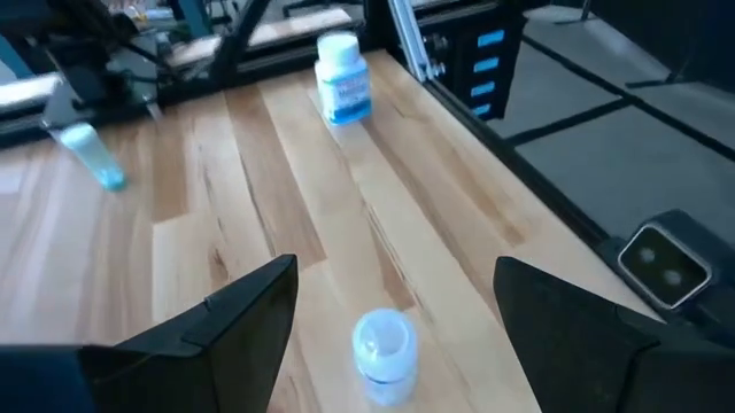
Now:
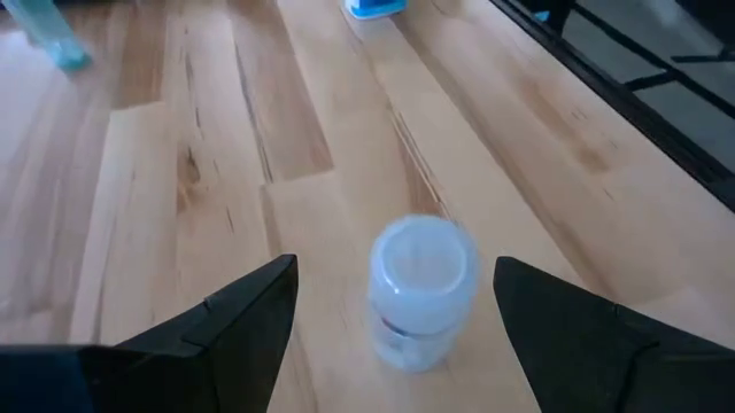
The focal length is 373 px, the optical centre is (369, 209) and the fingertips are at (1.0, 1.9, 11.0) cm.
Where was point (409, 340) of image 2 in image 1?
[386, 386]
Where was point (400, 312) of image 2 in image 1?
[374, 370]
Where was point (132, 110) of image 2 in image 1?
[169, 223]
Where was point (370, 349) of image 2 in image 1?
[363, 395]
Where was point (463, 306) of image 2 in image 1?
[411, 362]
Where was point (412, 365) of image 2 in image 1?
[391, 402]
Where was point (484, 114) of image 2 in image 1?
[434, 203]
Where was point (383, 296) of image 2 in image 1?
[362, 361]
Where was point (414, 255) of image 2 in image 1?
[379, 335]
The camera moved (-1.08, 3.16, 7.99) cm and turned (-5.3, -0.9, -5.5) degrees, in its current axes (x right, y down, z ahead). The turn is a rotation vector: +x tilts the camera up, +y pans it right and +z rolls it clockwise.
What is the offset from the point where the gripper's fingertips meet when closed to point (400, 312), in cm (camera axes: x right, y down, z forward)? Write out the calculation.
Match in image 1: (374, 370)
Lens distortion: small
Corrected for the turn = (374, 370) rotated by (5.3, 0.9, 5.5) degrees = (366, 331)
Disparity in x = 366 − 400 = -34 px
Pixels from centre = 366 − 369 = -3 px
Depth = (focal length × move right − pixels from centre × move ahead) ÷ disparity = (373 × (-1.08) − (-3) × 7.99) ÷ (-34) = (-402.84 − (-23.97)) ÷ (-34) = -378.87 ÷ (-34) = 11.1 cm
Right of the camera = (x − centre x) × depth ÷ focal length = (400 − 369) × 11.1 ÷ 373 = 0.9 cm
Down from the camera = (y − centre y) × depth ÷ focal length = (312 − 209) × 11.1 ÷ 373 = 3.1 cm
Offset = (right, down, depth) − fingertips = (0.9, 3.1, 11.1) − (1.0, 1.9, 11.0) = (-0.1, 1.2, 0.1) cm
Between the fingers? maybe
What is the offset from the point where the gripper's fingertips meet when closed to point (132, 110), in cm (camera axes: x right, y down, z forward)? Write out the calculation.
Match in image 1: (169, 223)
Lens distortion: small
Corrected for the turn = (169, 223) rotated by (5.3, 0.9, 5.5) degrees = (177, 170)
Disparity in y = 170 − 110 = 60 px
Pixels from centre = 170 − 209 = -39 px
Depth = (focal length × move down − pixels from centre × move ahead) ÷ disparity = (373 × 3.16 − (-39) × 7.99) ÷ 60 = (1178.68 − (-311.61)) ÷ 60 = 1490.29 ÷ 60 = 24.8 cm
Right of the camera ≈ -16.0 cm
Down from the camera ≈ -6.7 cm
Offset = (right, down, depth) − fingertips = (-16.0, -6.7, 24.8) − (1.0, 1.9, 11.0) = (-17.0, -8.6, 13.8) cm
Between the fingers? no
